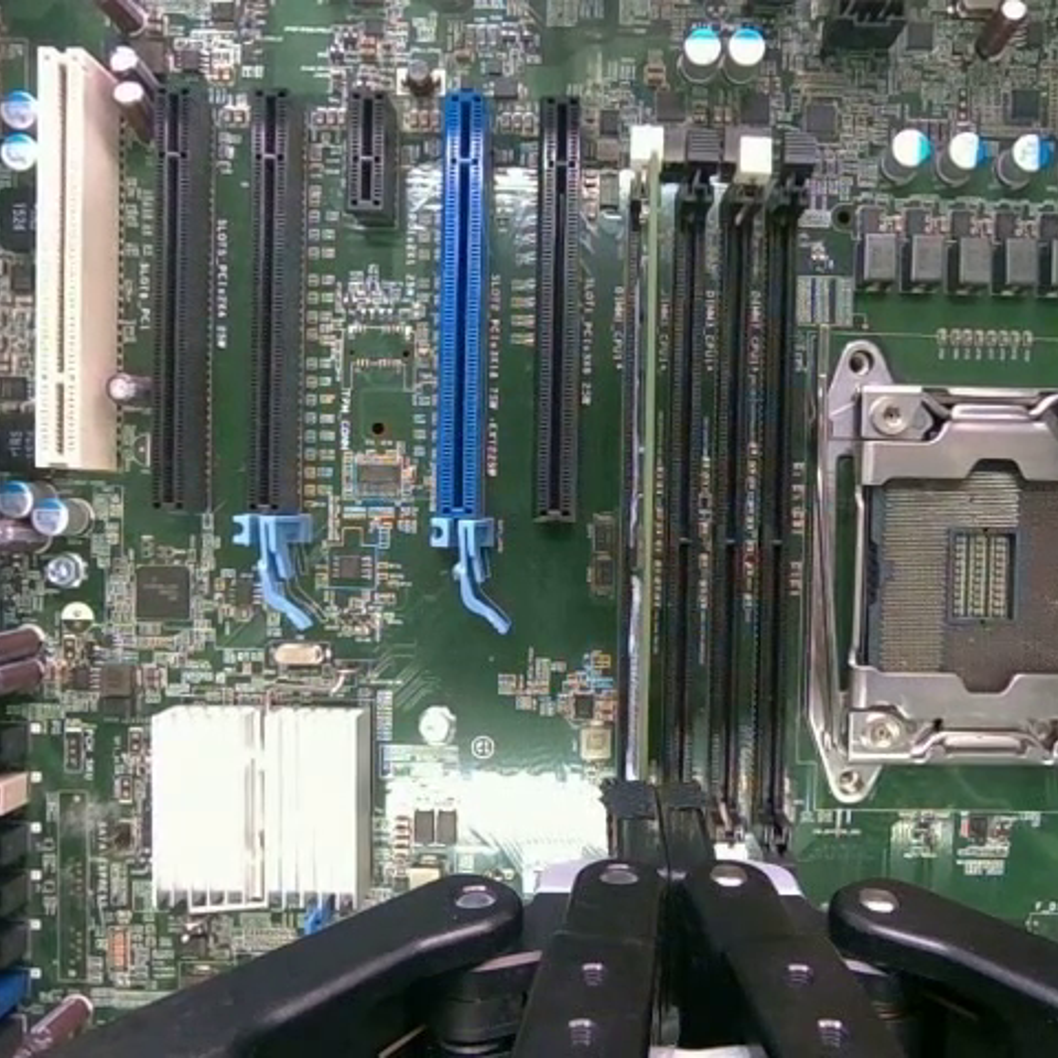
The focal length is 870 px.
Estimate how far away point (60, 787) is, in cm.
19.5
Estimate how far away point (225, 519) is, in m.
0.194
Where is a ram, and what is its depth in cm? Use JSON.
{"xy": [635, 486], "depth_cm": 19.2}
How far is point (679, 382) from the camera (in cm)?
19.4
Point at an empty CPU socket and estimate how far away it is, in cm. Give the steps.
Position in the image: (990, 580)
Edges: (985, 760), (989, 388)
Span in pixels = √((989 - 985)² + (760 - 388)²) = 372 px
Actual span ≈ 8.3 cm
Distance = focal length · actual span / span in pixels = 870 · 8.3 / 372 = 19.4 cm
